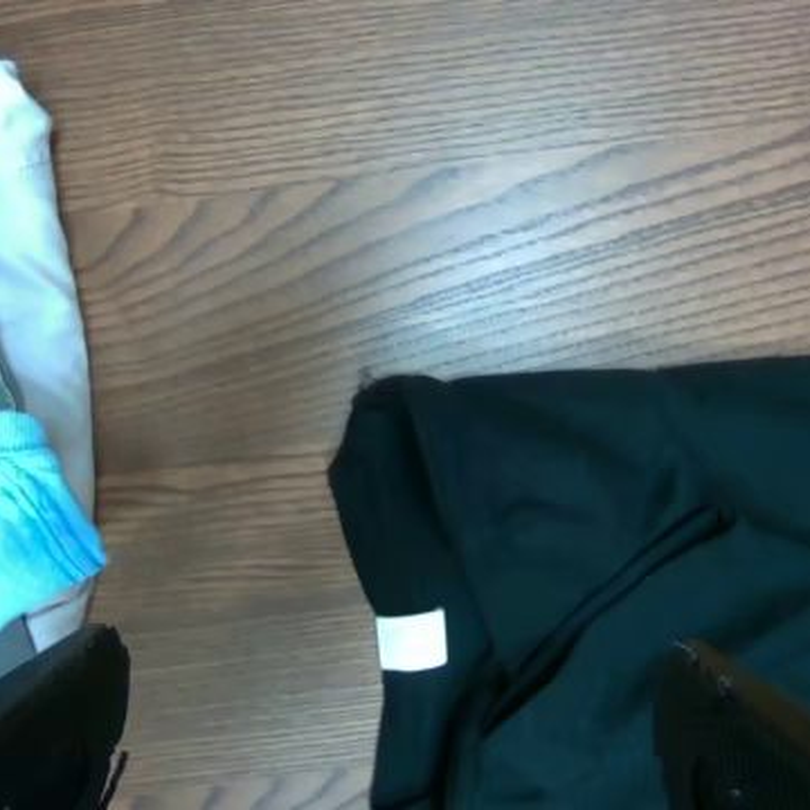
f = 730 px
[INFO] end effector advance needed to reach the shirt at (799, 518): 22.4 centimeters
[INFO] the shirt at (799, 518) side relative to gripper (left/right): Right
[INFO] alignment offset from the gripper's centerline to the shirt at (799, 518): 19.8 centimeters to the right; 13.3 centimeters down
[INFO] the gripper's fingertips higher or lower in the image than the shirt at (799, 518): Lower
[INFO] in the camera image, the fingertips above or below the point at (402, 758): Above
